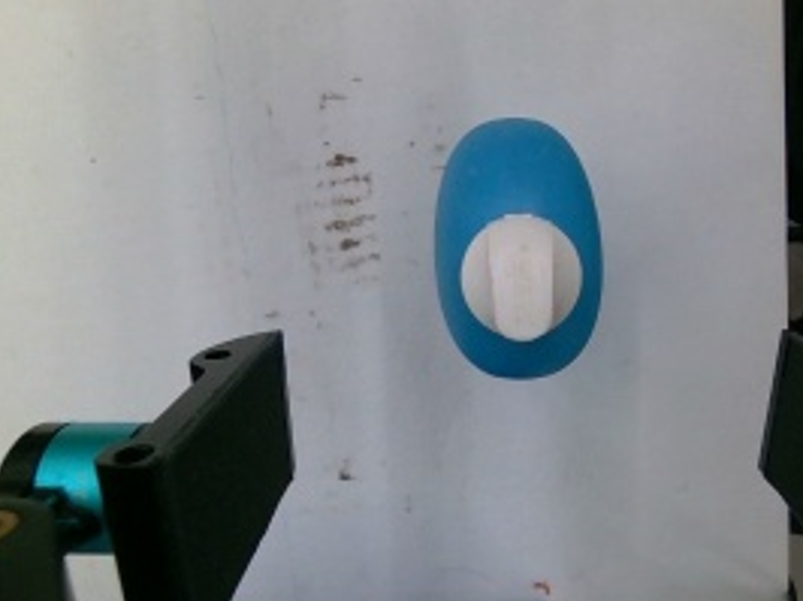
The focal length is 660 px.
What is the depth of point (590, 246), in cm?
19.7
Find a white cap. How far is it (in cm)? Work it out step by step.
Position in the image: (520, 267)
Edges: (478, 234), (563, 319)
Apparent size = √((563 - 478)² + (319 - 234)²) = 120 px
Actual size ≈ 3.3 cm
Depth = focal length × actual size / apparent size = 660 × 3.3 / 120 = 18.1 cm
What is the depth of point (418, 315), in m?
0.375
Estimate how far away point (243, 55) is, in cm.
35.5
